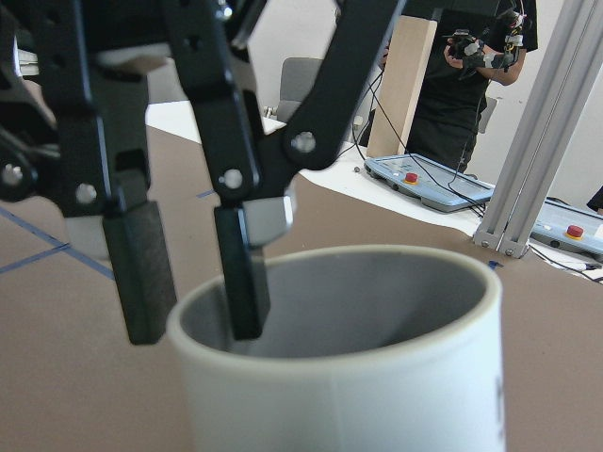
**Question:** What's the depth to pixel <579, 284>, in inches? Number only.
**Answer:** 22.5

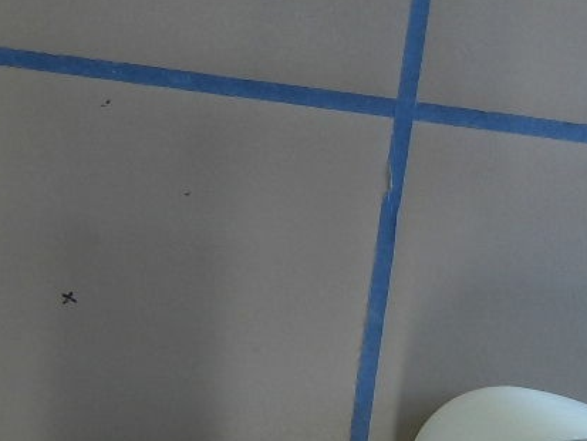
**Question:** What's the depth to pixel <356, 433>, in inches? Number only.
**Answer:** 14.0

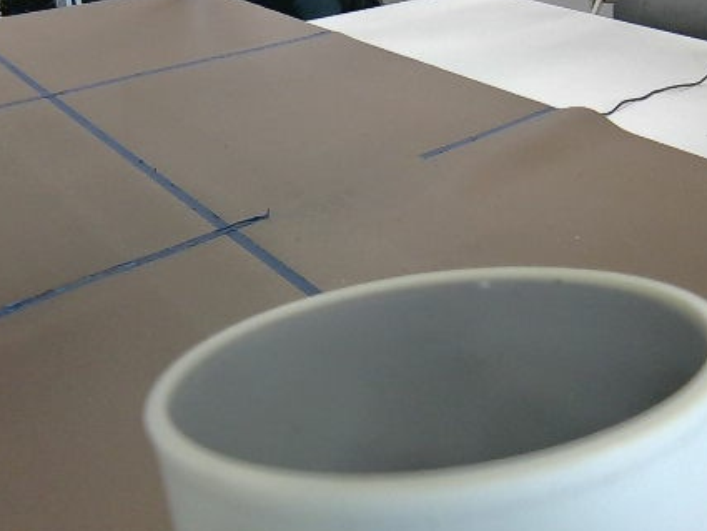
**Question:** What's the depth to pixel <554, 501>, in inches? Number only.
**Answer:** 3.4

